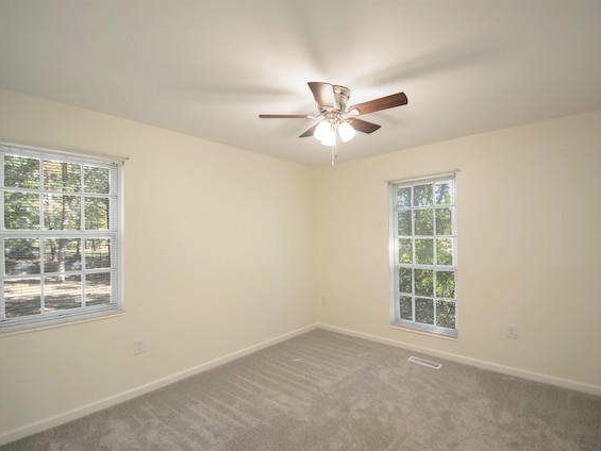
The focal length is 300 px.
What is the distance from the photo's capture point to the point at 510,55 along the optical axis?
5.66ft

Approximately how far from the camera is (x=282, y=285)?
13.6 ft

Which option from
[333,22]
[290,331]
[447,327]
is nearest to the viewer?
[333,22]

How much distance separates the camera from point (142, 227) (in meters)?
2.84

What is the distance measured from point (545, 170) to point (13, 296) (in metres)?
4.51

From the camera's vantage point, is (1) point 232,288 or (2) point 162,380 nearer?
(2) point 162,380

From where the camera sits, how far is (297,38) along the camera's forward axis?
63.7 inches

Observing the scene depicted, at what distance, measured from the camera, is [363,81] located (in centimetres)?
203

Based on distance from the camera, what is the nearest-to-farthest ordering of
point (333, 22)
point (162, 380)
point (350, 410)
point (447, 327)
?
point (333, 22) < point (350, 410) < point (162, 380) < point (447, 327)

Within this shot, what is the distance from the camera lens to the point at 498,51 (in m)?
1.69

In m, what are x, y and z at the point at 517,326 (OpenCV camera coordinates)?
(2.13, 0.99, 2.87)

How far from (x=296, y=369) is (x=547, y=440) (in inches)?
81.9

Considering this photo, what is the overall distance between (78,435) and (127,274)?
46.5 inches

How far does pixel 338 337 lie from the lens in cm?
411

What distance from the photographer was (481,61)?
5.87ft

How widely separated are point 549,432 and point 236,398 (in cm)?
236

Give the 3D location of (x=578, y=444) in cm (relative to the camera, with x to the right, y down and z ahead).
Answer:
(182, 143, 190)

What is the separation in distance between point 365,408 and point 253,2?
278 centimetres

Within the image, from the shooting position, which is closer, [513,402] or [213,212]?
[513,402]

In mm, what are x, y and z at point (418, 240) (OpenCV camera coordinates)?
(1482, 193, 3710)

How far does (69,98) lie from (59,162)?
1.65 ft

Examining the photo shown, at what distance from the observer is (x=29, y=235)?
2321mm

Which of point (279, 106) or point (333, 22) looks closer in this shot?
point (333, 22)
